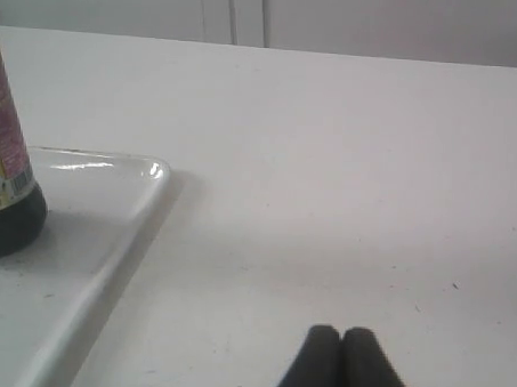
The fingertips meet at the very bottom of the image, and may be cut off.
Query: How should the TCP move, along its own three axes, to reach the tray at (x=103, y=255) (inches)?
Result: Move the gripper 6 inches left, 3 inches down and 9 inches forward.
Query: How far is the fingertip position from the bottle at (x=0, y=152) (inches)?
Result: That's about 11 inches.
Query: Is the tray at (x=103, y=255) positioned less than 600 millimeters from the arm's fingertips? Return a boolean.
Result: true
